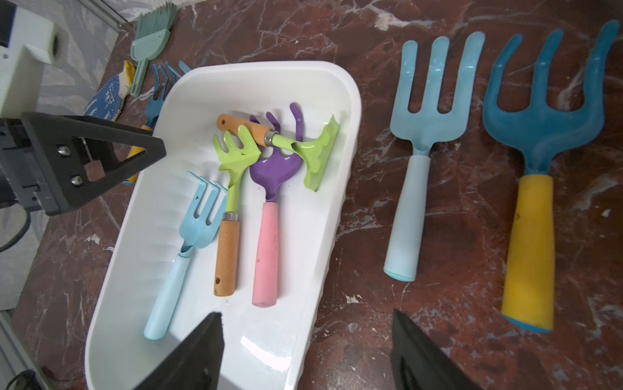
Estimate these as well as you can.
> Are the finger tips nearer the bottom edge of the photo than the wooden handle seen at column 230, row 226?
yes
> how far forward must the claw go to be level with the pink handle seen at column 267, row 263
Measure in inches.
4.4 in
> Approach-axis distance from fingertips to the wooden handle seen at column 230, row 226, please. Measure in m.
0.154 m
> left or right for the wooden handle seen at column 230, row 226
left
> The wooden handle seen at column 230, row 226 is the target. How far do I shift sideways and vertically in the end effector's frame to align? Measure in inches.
left: 3.5 in, down: 2.3 in
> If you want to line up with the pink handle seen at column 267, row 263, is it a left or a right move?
left
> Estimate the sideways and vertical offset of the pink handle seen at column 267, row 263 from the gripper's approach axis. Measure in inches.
left: 1.6 in, down: 2.8 in
